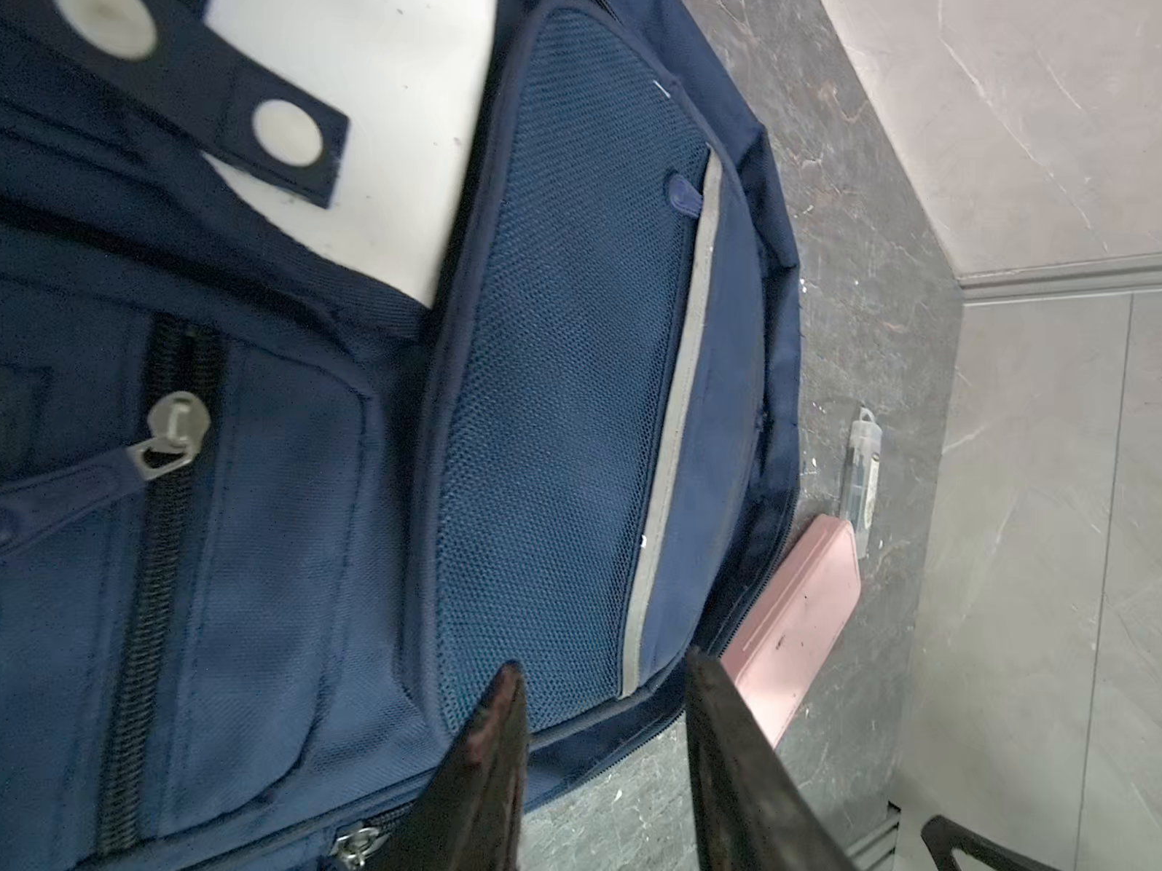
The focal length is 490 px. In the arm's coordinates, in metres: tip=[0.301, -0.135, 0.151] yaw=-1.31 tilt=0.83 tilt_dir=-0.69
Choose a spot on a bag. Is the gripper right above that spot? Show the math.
Bag: at (273, 496)
Going straight down, the gripper lands at: (459, 598)
Error right in the picture ≈ -0.042 m
Error up in the picture ≈ 0.031 m
Picture right, in the arm's axes = (cos(yaw), sin(yaw)) = (cos(-1.31), sin(-1.31)) = (0.258, -0.966)
Picture up, in the arm's axes = (-sin(yaw), cos(yaw)) = (0.966, 0.258)
Move = error right * picture right + error up * picture up = -0.042 * (0.258, -0.966) + 0.031 * (0.966, 0.258) = (0.019, 0.049) m
Goal = tip + move = (0.301, -0.135) + (0.019, 0.049) = (0.320, -0.086) m
Length of the move = sqrt(0.019^2 + 0.049^2) = 0.053 m
Lined up (within 0.02 m)? 0.053 >= 0.02, so no
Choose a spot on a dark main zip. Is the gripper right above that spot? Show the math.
Dark main zip: at (186, 350)
Going straight down, the gripper lands at: (459, 598)
Error right in the picture ≈ -0.058 m
Error up in the picture ≈ 0.064 m
Picture right, in the arm's axes = (cos(yaw), sin(yaw)) = (cos(-1.31), sin(-1.31)) = (0.258, -0.966)
Picture up, in the arm's axes = (-sin(yaw), cos(yaw)) = (0.966, 0.258)
Move = error right * picture right + error up * picture up = -0.058 * (0.258, -0.966) + 0.064 * (0.966, 0.258) = (0.047, 0.073) m
Goal = tip + move = (0.301, -0.135) + (0.047, 0.073) = (0.348, -0.062) m
Length of the move = sqrt(0.047^2 + 0.073^2) = 0.087 m
Lined up (within 0.02 m)? 0.087 >= 0.02, so no
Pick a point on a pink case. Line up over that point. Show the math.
Pink case: at (793, 623)
Going straight down, the gripper lands at: (459, 598)
Error right in the picture ≈ 0.294 m
Error up in the picture ≈ -0.109 m
Picture right, in the arm's axes = (cos(yaw), sin(yaw)) = (cos(-1.31), sin(-1.31)) = (0.258, -0.966)
Picture up, in the arm's axes = (-sin(yaw), cos(yaw)) = (0.966, 0.258)
Move = error right * picture right + error up * picture up = 0.294 * (0.258, -0.966) + (-0.109) * (0.966, 0.258) = (-0.029, -0.312) m
Goal = tip + move = (0.301, -0.135) + (-0.029, -0.312) = (0.272, -0.447) m
Length of the move = sqrt((-0.029)^2 + (-0.312)^2) = 0.313 m
Lined up to begin with (within 0.02 m)? 0.313 >= 0.02, so no
